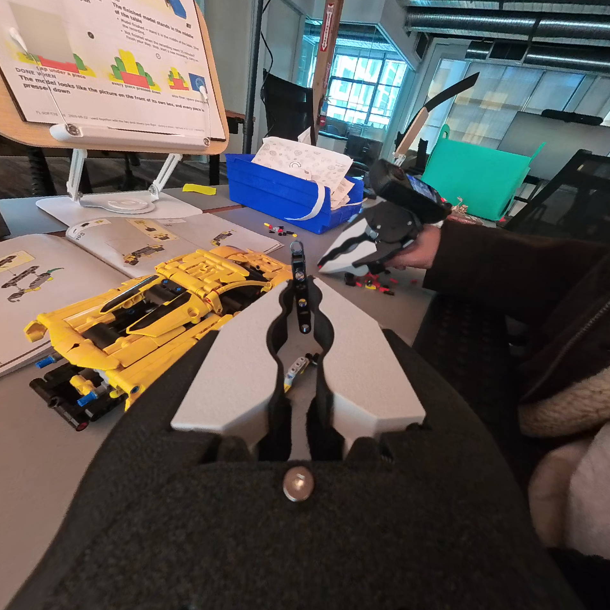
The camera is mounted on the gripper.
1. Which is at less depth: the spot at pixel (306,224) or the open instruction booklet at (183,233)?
open instruction booklet at (183,233)
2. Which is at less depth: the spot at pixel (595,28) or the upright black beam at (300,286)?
upright black beam at (300,286)
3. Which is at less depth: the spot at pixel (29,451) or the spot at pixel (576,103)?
spot at pixel (29,451)
